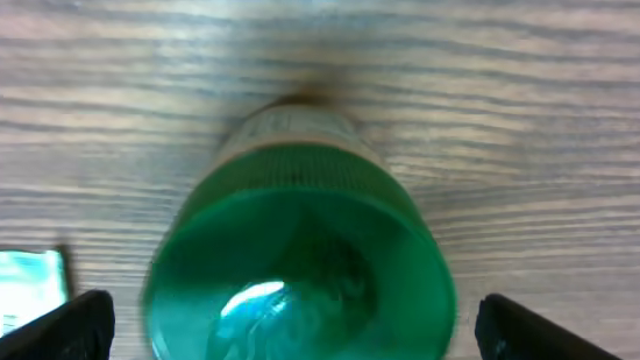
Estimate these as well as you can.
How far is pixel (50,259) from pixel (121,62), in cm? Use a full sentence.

Measured point to point, pixel (50,259) and pixel (121,62) are 9.5 cm apart.

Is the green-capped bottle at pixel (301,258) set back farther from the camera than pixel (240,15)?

nope

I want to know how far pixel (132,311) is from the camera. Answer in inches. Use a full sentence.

In camera coordinates, pixel (132,311) has a depth of 6.8 in.

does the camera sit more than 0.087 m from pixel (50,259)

yep

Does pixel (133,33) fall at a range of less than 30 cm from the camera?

yep

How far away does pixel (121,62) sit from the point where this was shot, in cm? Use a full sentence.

The distance between the lens and pixel (121,62) is 13.5 cm.

